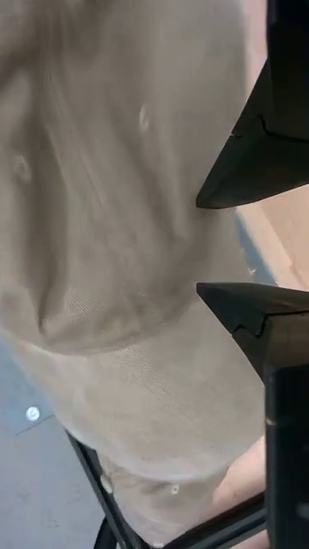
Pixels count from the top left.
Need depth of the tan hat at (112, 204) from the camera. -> 122 mm.
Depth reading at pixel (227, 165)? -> 77 mm.
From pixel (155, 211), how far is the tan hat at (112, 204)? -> 20 mm.
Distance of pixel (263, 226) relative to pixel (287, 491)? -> 327 mm.
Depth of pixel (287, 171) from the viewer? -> 76 mm.
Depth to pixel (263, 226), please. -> 332 mm.
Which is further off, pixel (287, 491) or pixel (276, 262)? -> Pixel (276, 262).
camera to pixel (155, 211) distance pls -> 125 mm.
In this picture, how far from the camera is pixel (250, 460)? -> 314 mm.
